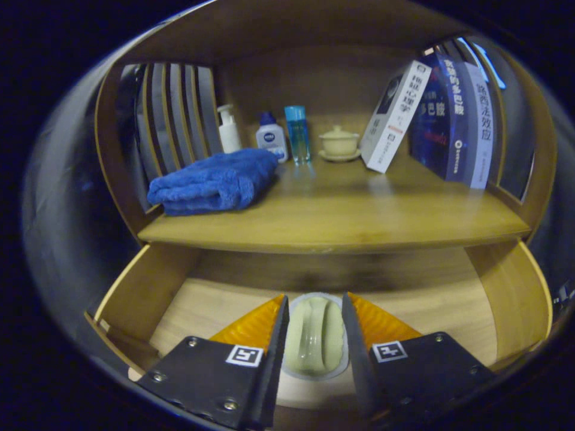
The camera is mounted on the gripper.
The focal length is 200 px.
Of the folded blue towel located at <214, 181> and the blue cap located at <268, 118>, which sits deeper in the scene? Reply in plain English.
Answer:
The blue cap is more distant.
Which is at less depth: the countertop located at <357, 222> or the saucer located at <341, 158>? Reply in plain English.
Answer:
The countertop is nearer the lens.
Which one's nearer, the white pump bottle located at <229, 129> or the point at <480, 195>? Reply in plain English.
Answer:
The point at <480, 195>.
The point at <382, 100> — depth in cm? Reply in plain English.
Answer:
I'd say 31.3 cm.
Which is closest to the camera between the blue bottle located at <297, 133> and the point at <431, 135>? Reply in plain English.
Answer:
The point at <431, 135> sits closer.
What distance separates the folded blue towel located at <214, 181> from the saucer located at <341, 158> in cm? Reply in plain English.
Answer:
That's roughly 23.9 cm.
